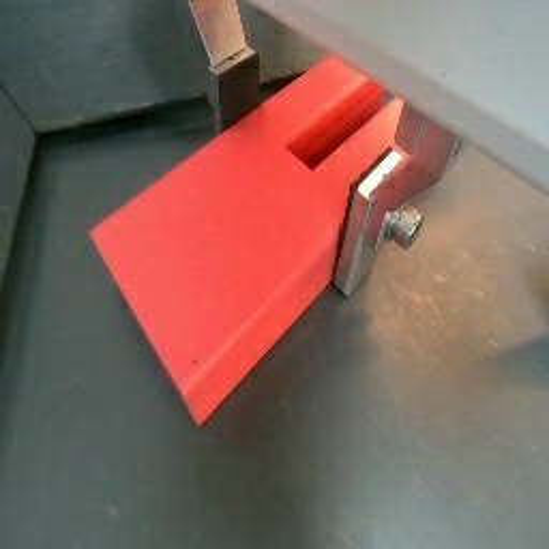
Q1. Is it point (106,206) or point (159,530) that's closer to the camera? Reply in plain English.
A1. Point (159,530) is closer to the camera.

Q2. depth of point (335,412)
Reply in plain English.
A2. Around 11.3 cm.

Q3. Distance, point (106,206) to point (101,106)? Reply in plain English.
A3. About 4.5 cm.

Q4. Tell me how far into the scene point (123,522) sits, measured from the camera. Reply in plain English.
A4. 9.9 cm or so.

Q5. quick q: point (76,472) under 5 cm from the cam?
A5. No

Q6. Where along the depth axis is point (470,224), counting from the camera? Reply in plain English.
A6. I'd say 14.9 cm.

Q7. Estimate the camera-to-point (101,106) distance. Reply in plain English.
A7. 17.4 cm.

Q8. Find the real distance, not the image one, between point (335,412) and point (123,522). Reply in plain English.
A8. 7.1 cm

